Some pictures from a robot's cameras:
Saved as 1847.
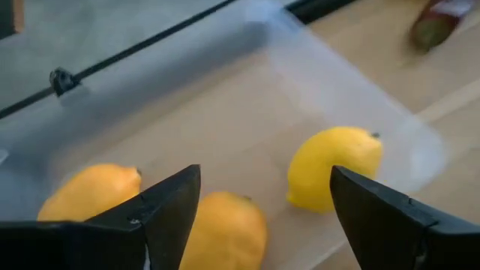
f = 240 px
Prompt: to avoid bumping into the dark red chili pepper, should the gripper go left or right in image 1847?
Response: left

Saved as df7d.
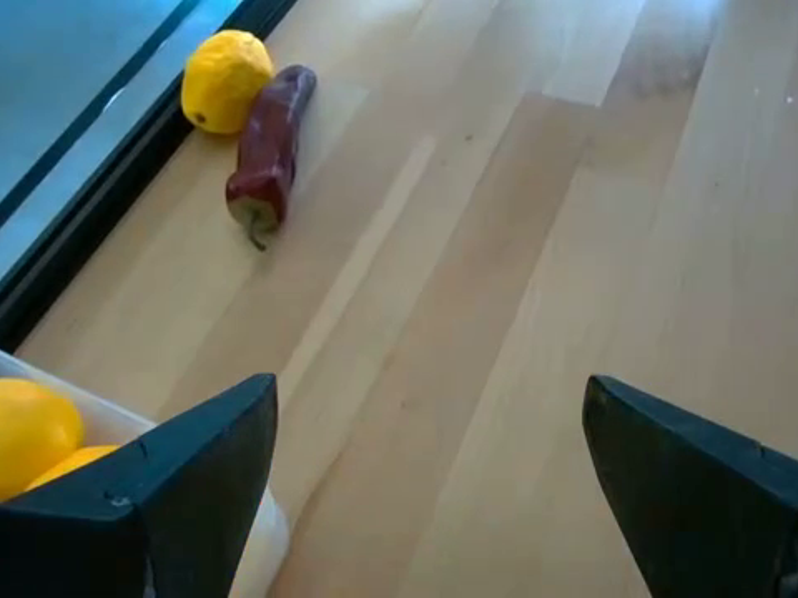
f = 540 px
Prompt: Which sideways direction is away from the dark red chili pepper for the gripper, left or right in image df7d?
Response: right

